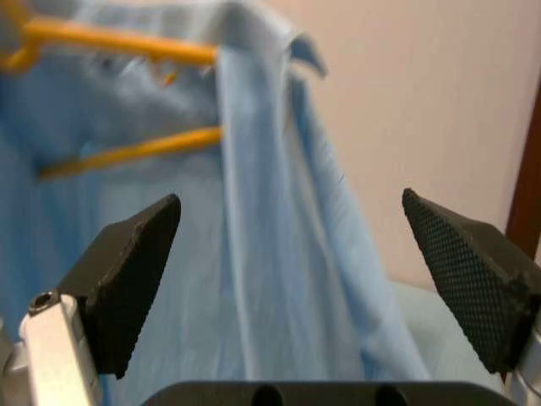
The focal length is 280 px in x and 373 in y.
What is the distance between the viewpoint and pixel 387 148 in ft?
2.00

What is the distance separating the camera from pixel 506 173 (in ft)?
1.82

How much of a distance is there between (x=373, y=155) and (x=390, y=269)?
20.8 cm

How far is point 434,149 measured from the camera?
1.920ft

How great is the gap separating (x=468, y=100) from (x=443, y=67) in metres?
0.07

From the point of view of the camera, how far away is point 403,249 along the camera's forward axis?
25.00 inches

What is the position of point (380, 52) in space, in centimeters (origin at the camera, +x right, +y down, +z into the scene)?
(24.4, -24.5, 58.3)

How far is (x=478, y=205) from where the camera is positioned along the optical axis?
57.8 centimetres

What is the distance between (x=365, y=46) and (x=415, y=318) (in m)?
0.47

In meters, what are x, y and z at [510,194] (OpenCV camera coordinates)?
(0.504, -0.017, 0.559)

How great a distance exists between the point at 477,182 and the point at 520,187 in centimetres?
7.1

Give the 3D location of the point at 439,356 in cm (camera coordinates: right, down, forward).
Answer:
(36.8, 24.2, 57.6)

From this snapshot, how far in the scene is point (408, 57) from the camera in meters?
0.57

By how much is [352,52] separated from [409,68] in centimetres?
12.2

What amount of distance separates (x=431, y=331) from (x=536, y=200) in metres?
0.28

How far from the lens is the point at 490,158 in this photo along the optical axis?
1.836 ft

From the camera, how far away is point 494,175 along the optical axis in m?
0.56

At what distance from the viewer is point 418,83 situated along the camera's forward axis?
57.4cm
